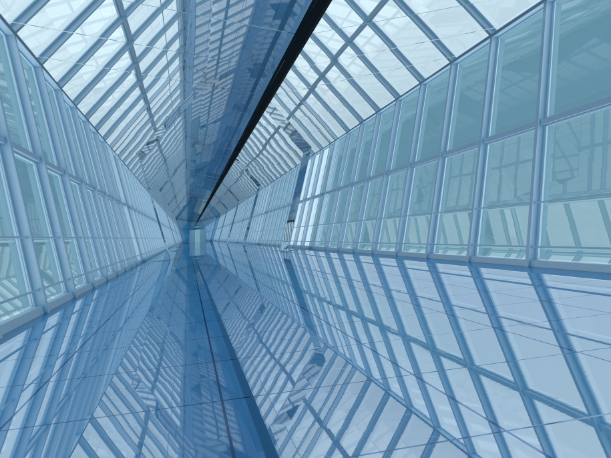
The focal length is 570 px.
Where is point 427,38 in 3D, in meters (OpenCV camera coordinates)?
(2.32, -3.48, 10.20)

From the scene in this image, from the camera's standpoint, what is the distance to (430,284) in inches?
310

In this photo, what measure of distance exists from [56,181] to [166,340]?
18105 mm

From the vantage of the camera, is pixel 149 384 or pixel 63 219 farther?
pixel 63 219

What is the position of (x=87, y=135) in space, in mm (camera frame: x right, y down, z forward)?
(-6716, -2776, 17522)

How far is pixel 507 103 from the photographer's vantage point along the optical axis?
39214 mm

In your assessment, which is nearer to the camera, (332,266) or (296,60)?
(296,60)

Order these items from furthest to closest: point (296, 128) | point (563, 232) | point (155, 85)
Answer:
1. point (563, 232)
2. point (296, 128)
3. point (155, 85)

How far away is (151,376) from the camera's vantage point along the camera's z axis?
12.7ft

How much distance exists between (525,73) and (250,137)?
102 ft

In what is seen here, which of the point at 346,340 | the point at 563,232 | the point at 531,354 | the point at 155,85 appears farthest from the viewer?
the point at 563,232

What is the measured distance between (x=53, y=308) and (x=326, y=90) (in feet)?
23.5

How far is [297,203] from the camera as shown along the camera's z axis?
2568 cm

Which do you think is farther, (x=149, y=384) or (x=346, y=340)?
(x=346, y=340)

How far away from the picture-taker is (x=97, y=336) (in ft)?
18.6

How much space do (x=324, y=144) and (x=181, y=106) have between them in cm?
1240

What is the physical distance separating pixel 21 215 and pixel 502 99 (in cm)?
3695

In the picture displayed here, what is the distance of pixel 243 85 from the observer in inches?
441

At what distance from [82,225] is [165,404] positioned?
19.5 meters

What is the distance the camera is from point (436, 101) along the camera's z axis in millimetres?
37025

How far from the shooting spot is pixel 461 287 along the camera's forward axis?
723cm

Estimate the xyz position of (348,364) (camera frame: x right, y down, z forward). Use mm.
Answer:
(260, 756, 3768)

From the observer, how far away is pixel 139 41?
30.2 feet
